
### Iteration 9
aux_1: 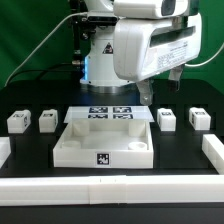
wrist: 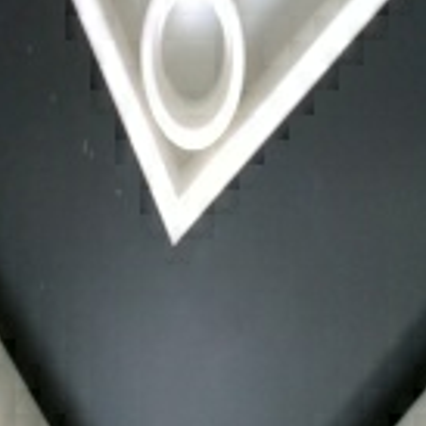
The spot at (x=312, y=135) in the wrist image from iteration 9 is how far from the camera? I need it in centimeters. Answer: 19.2

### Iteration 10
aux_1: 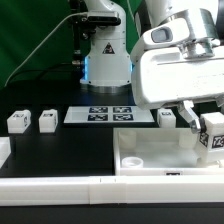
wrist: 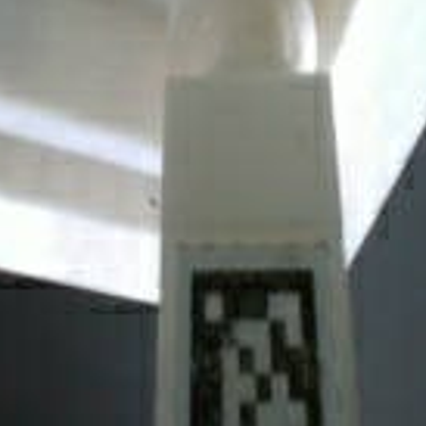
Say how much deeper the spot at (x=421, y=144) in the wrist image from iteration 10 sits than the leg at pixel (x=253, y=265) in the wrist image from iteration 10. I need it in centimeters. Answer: 9.0

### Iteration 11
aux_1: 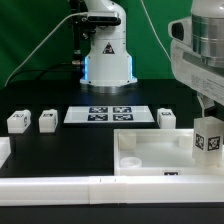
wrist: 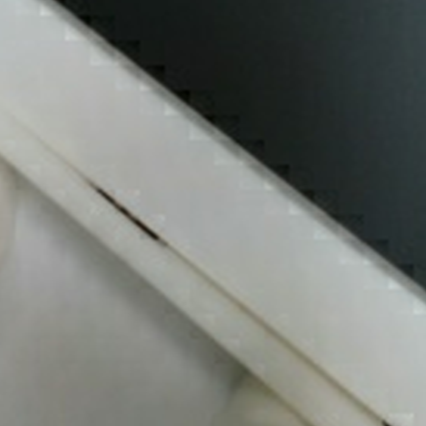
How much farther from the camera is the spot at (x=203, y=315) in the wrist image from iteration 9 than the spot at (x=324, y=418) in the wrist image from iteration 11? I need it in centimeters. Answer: 6.5
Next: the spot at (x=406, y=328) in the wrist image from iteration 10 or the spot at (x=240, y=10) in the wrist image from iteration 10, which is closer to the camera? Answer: spot at (x=240, y=10) in the wrist image from iteration 10
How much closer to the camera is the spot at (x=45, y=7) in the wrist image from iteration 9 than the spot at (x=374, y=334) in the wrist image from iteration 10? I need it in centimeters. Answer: 3.7
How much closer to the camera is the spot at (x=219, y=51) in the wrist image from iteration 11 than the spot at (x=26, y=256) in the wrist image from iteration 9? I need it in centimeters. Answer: 3.9
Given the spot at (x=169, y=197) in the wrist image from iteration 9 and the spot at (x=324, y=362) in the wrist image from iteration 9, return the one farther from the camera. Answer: spot at (x=324, y=362) in the wrist image from iteration 9
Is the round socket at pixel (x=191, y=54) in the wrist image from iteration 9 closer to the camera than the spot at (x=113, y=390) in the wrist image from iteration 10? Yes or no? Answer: Yes.
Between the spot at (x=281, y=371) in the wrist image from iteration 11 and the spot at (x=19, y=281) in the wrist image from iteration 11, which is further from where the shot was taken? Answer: spot at (x=19, y=281) in the wrist image from iteration 11
